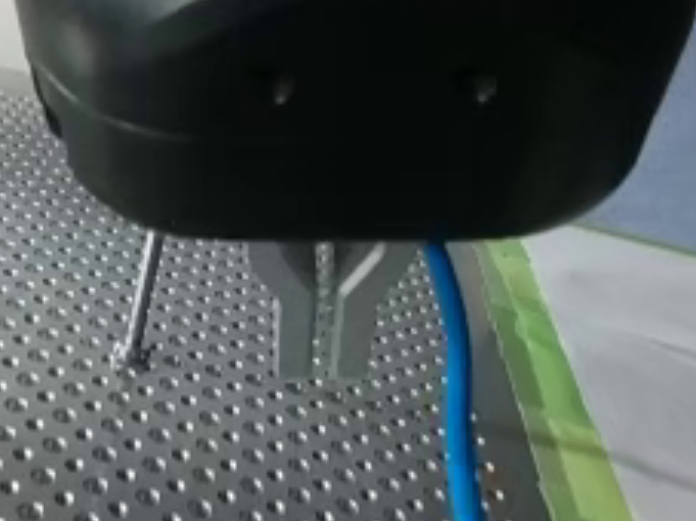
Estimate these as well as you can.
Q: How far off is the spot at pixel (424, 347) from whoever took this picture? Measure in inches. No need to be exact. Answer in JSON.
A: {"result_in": 21}
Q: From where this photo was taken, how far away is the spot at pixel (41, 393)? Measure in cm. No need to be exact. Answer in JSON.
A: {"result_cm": 38}
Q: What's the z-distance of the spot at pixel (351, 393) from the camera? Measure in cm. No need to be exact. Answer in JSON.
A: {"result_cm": 46}
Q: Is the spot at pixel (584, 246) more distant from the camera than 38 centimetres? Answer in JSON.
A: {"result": true}
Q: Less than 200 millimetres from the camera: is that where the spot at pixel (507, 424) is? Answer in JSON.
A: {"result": false}
